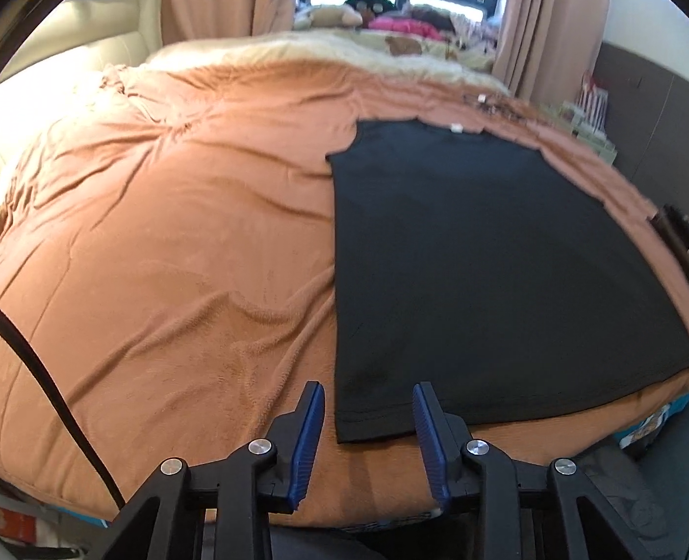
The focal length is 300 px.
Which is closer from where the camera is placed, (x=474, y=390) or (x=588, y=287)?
(x=474, y=390)

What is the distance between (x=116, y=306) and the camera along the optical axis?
19.4cm

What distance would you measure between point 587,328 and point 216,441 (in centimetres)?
28.9

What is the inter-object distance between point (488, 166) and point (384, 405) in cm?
39.5

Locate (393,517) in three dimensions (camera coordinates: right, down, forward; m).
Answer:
(0.024, 0.124, 0.121)

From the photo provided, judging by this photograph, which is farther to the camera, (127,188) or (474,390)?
(127,188)

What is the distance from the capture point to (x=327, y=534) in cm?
11.7

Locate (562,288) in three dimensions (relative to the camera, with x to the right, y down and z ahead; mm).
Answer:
(201, 3, 226)

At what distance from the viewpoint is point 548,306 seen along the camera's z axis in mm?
209

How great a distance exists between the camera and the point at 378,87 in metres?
0.732

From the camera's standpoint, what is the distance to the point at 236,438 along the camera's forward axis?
0.450ft

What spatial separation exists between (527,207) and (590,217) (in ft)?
0.469

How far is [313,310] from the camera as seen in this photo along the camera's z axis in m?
0.203

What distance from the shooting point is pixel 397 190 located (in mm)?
314

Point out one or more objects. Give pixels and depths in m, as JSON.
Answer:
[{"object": "brown bedspread", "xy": [167, 245], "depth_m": 0.247}]

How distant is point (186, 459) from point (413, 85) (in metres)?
1.001

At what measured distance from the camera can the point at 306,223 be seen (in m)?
0.273

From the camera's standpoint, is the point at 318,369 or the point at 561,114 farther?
the point at 561,114
